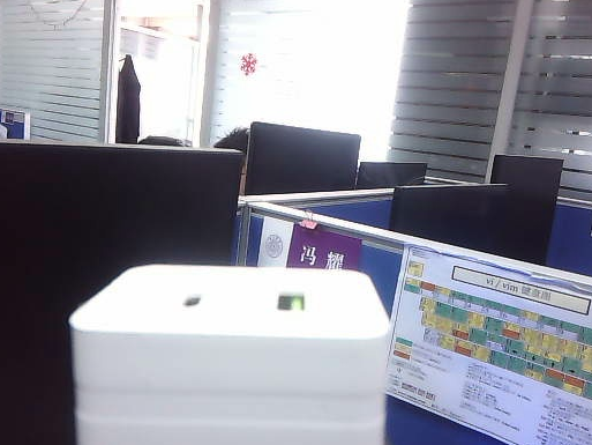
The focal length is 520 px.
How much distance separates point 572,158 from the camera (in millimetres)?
1653

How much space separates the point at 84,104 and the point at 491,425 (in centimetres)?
271.8

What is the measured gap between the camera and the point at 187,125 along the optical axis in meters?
2.59

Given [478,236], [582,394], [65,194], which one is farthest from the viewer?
[478,236]

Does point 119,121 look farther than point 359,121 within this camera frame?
Yes

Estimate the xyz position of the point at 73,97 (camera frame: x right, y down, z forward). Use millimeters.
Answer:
(-1212, -679, 2859)

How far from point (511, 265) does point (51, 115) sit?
292.7 cm

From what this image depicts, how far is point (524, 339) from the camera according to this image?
613 mm

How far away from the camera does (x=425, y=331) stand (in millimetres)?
678

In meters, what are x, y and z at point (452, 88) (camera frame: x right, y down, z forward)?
(0.547, -0.467, 1.831)

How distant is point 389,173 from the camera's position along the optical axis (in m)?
1.57

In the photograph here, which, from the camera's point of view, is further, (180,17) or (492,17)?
(180,17)

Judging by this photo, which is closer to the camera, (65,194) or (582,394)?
(65,194)

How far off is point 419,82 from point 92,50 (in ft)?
5.89

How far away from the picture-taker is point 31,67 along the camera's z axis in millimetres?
3026

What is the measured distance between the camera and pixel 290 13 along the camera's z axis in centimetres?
215.0

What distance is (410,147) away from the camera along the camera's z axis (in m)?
1.92

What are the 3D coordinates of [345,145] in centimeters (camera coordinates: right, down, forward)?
(13.0, -20.2, 136.8)

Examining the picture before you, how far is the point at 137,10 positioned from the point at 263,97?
0.98 m

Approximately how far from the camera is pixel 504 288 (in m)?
0.62

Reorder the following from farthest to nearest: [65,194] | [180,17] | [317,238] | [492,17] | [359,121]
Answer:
[180,17] > [359,121] > [492,17] > [317,238] > [65,194]

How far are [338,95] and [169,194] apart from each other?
166.3cm

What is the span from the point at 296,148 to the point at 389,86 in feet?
2.61
